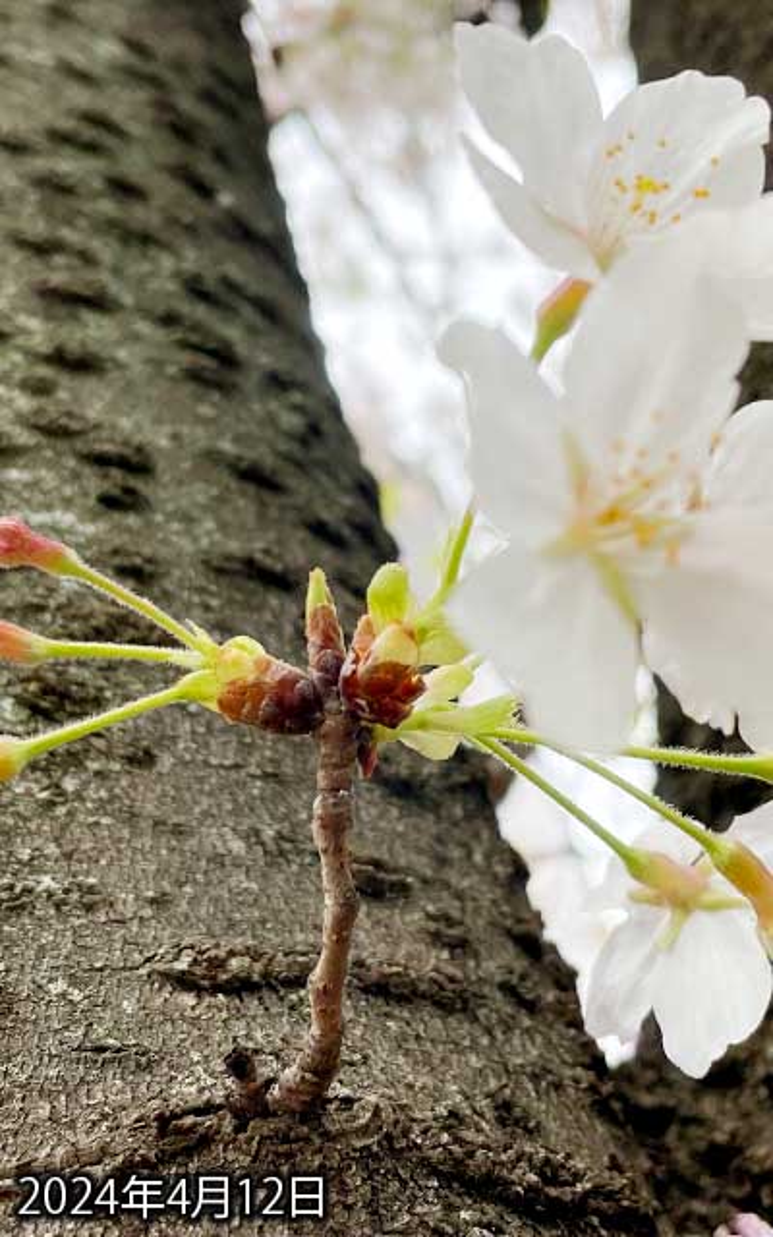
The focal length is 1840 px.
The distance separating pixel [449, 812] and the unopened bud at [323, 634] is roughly 57 mm.
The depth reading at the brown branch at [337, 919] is 125 mm.
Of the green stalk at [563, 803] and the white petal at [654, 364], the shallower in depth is the white petal.
